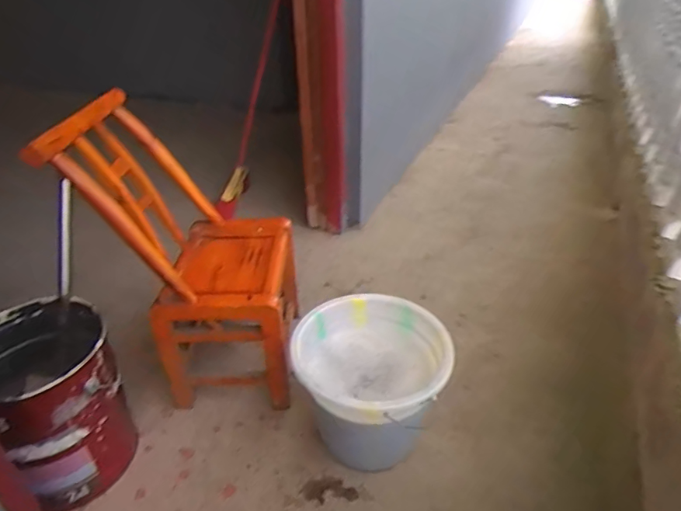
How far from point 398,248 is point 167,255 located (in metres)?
0.90

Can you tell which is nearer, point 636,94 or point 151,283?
point 151,283

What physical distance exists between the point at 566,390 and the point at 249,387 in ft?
2.52

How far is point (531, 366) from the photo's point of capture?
4.180 feet

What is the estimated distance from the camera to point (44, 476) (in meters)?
0.86

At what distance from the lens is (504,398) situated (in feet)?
3.77

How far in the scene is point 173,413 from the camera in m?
1.15

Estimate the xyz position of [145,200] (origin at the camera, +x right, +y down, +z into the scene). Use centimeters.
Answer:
(-43.6, -12.2, 104.9)

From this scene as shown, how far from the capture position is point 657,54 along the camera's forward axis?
198.1cm

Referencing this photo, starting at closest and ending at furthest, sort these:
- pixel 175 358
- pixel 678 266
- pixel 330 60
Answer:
pixel 175 358 → pixel 678 266 → pixel 330 60

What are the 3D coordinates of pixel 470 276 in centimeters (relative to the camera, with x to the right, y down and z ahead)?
(44.1, 7.2, 164.1)

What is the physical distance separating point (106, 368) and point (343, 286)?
0.86m

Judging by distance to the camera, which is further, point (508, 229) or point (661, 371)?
point (508, 229)

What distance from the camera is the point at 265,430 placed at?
1.09 m

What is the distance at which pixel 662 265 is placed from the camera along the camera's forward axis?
125.9cm

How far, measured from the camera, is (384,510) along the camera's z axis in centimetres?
95.1

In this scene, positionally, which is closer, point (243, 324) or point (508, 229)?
point (243, 324)

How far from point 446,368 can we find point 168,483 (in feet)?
2.04

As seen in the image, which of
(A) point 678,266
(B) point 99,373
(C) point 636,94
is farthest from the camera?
(C) point 636,94

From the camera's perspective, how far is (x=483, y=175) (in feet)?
7.38

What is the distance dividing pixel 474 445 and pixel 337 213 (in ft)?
3.27

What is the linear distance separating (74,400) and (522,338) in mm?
1134

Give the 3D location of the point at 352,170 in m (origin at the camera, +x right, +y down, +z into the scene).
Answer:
(0.040, -0.305, 1.714)
